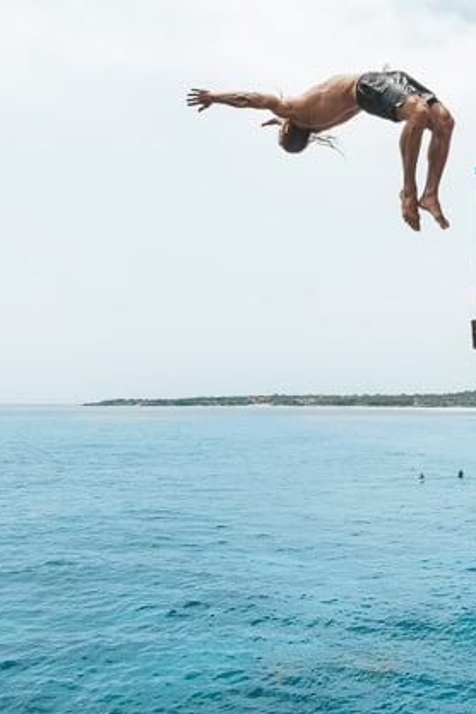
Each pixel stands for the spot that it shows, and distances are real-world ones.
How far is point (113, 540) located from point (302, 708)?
19.7 m

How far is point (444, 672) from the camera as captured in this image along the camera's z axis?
51.4ft

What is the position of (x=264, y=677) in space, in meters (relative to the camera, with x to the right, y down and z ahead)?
(0.68, 7.69, 16.18)

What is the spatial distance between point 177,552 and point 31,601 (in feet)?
26.5

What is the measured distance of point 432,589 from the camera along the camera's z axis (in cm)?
2298

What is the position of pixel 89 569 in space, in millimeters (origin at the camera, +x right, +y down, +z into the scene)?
(-5529, 8235, 27064)

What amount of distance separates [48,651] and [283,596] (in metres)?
7.86

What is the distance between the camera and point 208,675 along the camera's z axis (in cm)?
1639

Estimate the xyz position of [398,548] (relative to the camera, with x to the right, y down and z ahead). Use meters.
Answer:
(7.22, 8.64, 29.90)

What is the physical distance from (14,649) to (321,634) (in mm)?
8112

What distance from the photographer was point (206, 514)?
40.2 m

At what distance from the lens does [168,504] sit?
44.7 metres

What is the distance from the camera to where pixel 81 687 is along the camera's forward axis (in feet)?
52.2

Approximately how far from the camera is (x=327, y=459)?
78.4m

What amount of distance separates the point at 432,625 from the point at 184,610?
7679 mm

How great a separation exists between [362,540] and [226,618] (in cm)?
1306

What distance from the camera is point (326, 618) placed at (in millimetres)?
20311

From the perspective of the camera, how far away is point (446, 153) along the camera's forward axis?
5.17 metres
